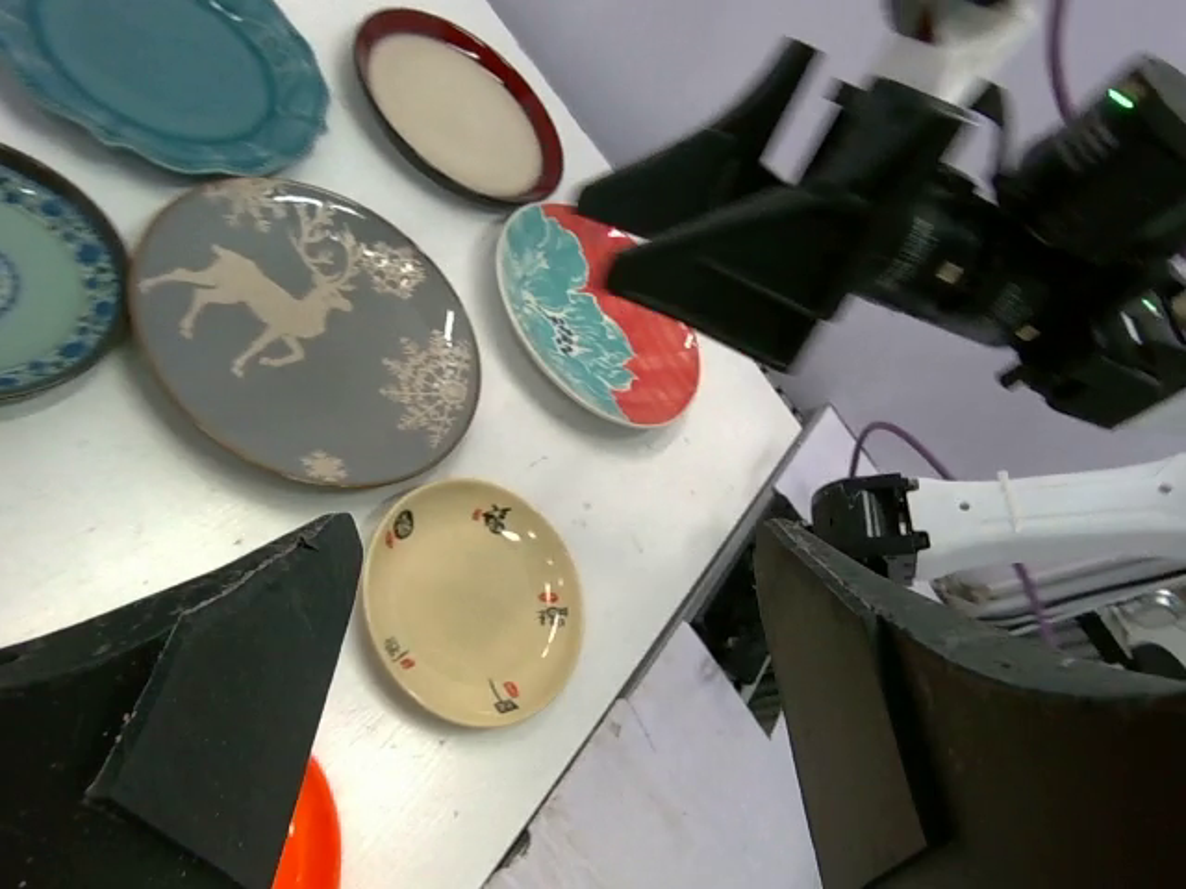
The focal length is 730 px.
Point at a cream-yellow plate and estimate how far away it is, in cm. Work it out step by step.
Position in the image: (471, 588)
Edges: (388, 517), (561, 690)
Apparent size = √((561 - 388)² + (690 - 517)²) = 245 px
True size ≈ 14.9 cm
Depth = focal length · true size / apparent size = 730 · 14.9 / 245 = 44.4 cm
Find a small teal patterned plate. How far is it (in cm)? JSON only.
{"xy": [63, 260], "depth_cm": 37.6}
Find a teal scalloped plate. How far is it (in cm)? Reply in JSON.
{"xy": [195, 84], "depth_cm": 46.7}
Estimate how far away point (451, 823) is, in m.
0.387
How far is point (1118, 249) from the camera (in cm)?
28.0
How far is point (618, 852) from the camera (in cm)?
43.9
